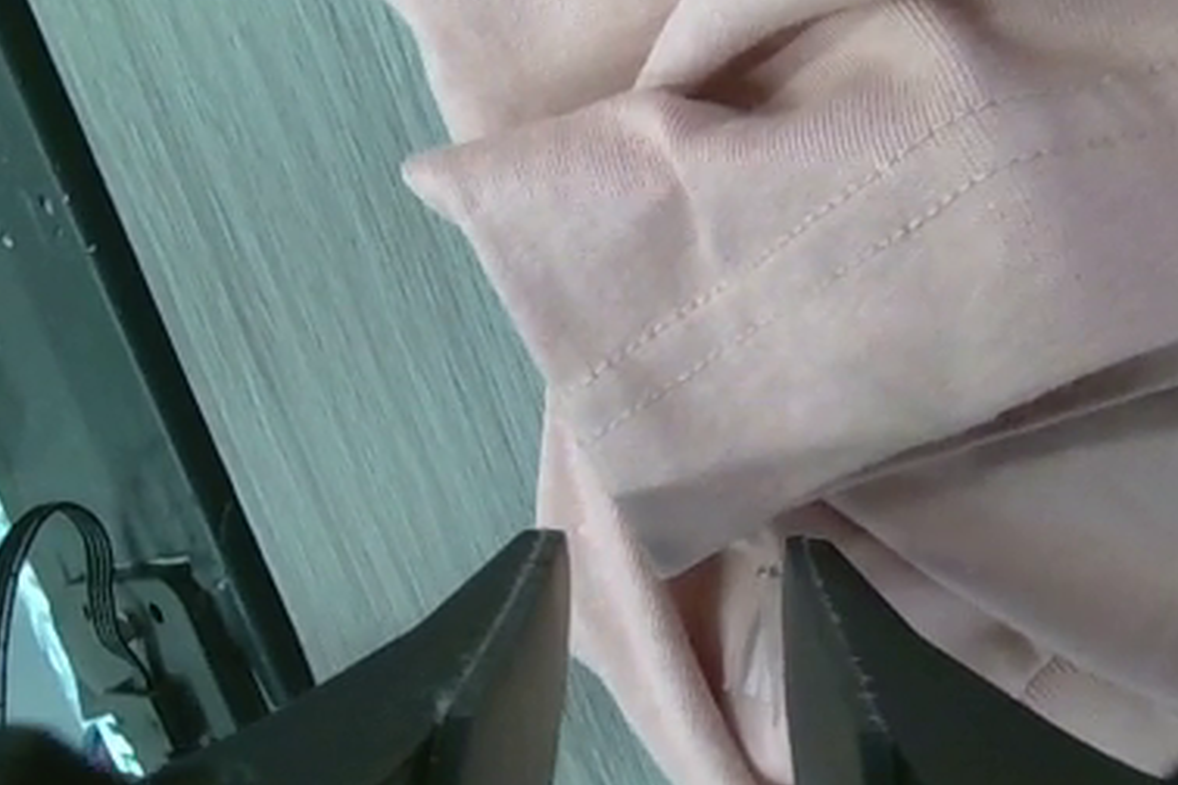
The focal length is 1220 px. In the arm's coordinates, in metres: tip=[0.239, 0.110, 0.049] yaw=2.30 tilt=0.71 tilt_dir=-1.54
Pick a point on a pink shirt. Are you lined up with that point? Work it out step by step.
Pink shirt: pixel (936, 204)
Where the gripper would land if lowered vertically: (686, 555)
Gap right in the picture ≈ 0.031 m
Gap up in the picture ≈ 0.049 m
Picture right, in the arm's axes = (cos(yaw), sin(yaw)) = (cos(2.30), sin(2.30)) = (-0.666, 0.746)
Picture up, in the arm's axes = (-sin(yaw), cos(yaw)) = (-0.746, -0.666)
Move = gap right * picture right + gap up * picture up = 0.031 * (-0.666, 0.746) + 0.049 * (-0.746, -0.666) = (-0.057, -0.010) m
Target = tip + move = (0.239, 0.110) + (-0.057, -0.010) = (0.182, 0.100) m
Length of the move = sqrt((-0.057)^2 + (-0.010)^2) = 0.058 m
Lined up (within 0.02 m)? 0.058 >= 0.02, so no
